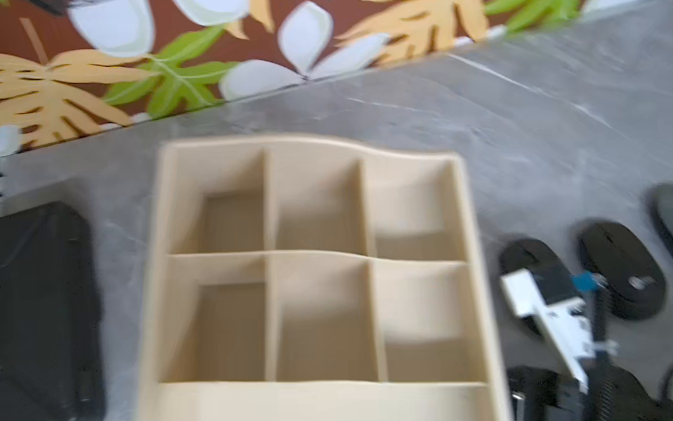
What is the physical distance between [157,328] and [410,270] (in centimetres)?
13.5

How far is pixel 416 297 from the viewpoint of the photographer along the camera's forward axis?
0.238 metres

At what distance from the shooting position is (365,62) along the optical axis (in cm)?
60.5

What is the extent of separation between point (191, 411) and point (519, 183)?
44.8cm

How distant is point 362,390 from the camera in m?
0.211

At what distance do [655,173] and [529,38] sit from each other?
0.709 feet

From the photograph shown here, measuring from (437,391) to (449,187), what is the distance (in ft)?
0.348

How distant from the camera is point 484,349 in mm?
217

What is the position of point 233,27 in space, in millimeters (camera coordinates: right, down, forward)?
(-122, -199, 487)

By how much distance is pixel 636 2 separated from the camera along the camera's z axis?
0.657 metres

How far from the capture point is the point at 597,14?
64.6cm

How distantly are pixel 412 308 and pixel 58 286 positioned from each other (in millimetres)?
361

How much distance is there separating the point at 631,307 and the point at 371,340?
0.350m

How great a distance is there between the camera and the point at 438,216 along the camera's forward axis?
26.1 cm

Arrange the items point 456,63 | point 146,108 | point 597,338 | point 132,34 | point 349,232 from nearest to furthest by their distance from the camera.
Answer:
point 349,232
point 597,338
point 132,34
point 146,108
point 456,63

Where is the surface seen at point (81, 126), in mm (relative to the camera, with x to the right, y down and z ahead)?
(-353, -109, 541)

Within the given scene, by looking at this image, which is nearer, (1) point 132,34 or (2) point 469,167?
(1) point 132,34

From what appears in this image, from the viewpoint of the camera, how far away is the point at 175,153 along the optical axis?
0.217 metres

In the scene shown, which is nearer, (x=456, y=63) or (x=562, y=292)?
(x=562, y=292)

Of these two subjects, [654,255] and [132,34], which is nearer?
[132,34]

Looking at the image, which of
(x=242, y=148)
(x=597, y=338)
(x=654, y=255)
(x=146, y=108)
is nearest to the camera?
(x=242, y=148)

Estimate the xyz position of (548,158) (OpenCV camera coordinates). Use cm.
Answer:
(24.3, -5.6, 54.1)

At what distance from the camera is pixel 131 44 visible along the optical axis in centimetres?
46.1
